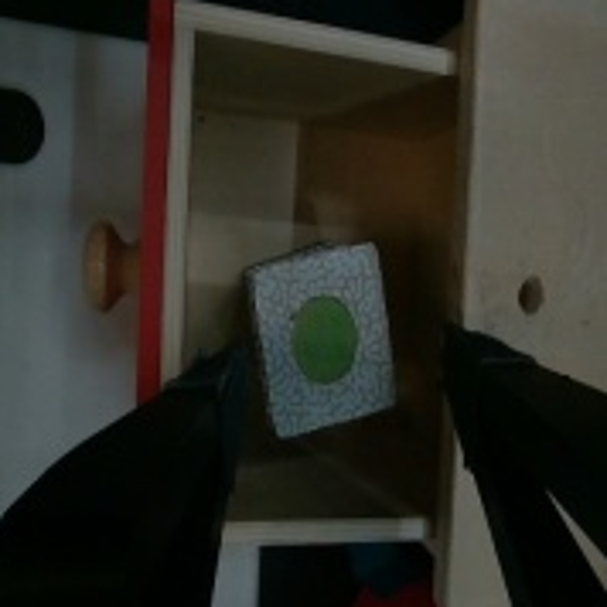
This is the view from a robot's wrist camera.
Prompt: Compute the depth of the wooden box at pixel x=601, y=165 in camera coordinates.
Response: 149mm

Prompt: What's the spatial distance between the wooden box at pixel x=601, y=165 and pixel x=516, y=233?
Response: 32mm

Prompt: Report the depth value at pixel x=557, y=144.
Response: 145mm

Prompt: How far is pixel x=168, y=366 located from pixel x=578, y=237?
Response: 115mm

